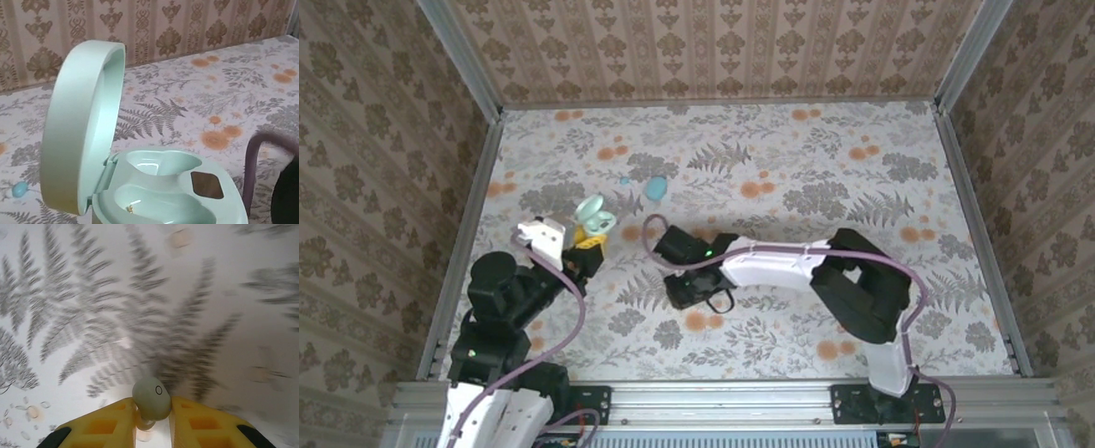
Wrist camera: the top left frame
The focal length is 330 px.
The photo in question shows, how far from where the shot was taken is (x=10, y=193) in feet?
1.405

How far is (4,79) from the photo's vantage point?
638 mm

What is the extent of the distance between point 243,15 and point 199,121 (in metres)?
0.414

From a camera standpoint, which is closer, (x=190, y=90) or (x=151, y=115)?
(x=151, y=115)

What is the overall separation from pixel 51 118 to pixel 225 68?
708mm

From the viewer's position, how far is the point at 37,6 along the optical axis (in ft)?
1.963

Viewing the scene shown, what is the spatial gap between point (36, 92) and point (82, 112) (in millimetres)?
587

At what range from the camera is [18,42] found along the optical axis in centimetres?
61.4

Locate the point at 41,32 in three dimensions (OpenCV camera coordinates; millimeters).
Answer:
(-197, -146, 625)

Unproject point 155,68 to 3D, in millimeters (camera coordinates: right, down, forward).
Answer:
(13, -94, 722)

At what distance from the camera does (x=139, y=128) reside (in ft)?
1.801

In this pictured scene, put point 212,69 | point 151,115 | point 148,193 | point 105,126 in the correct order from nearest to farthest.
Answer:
point 148,193 < point 105,126 < point 151,115 < point 212,69

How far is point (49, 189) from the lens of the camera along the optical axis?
0.073 metres

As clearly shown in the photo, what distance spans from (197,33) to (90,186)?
2.511 ft

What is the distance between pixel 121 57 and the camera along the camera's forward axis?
0.101m

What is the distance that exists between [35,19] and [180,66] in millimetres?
303

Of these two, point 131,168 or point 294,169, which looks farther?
point 294,169

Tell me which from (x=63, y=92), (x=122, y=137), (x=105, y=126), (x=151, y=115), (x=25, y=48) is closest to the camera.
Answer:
(x=63, y=92)

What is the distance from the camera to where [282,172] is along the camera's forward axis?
19.7cm

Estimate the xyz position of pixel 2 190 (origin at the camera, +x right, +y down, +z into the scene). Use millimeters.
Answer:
(-188, 102, 430)

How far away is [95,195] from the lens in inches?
3.25
